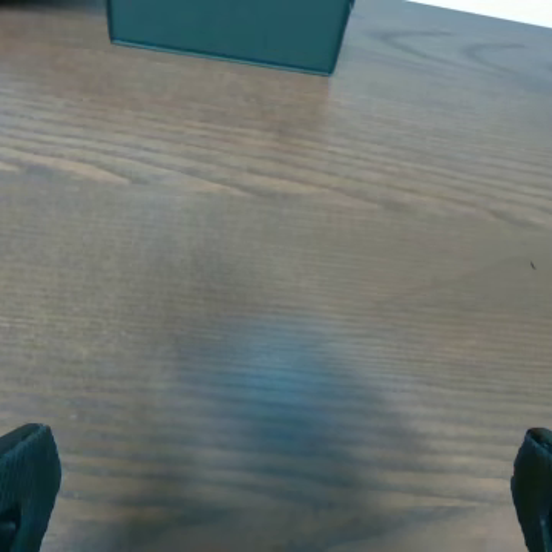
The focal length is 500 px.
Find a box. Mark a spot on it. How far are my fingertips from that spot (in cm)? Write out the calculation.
Where the fingertips would meet: pixel (277, 452), depth ≈ 9.5 cm
Box: pixel (273, 32), depth ≈ 38.9 cm
Forward = object depth − fingertip depth = 38.9 − 9.5 = 29.4 cm
Right of the fingertips ≈ -0.6 cm
Down from the fingertips ≈ -22.4 cm
Total distance = √(forward² + right² + down²) = √(29.4² + (-0.6)² + (-22.4)²) = 37.0 cm
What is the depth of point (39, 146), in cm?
30.3
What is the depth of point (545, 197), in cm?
37.0
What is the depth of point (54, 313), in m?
0.236
